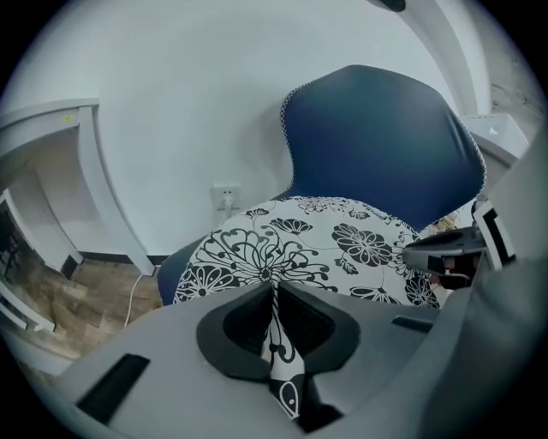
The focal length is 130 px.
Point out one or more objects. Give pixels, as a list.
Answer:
- chair (377,145)

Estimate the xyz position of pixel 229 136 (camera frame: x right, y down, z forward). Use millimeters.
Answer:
(-119, -220, 299)

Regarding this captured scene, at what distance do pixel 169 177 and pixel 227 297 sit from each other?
15.82 inches

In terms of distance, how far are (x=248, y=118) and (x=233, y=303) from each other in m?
0.383

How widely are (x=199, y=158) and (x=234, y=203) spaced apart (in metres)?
0.171

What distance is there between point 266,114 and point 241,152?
0.124m

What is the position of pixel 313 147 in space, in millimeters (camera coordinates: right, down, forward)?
(92, -168, 273)

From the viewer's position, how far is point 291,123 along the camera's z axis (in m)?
0.253

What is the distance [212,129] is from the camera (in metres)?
0.279

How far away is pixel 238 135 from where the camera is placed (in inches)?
11.95

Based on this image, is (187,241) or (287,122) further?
(187,241)

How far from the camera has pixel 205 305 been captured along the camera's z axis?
64mm

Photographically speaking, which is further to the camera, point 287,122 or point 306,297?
point 287,122

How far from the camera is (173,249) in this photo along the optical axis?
0.433m

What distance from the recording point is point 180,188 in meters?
0.333

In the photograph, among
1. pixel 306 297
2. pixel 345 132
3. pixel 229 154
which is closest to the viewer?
pixel 306 297

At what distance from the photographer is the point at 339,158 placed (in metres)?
0.261

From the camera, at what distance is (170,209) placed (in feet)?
1.170
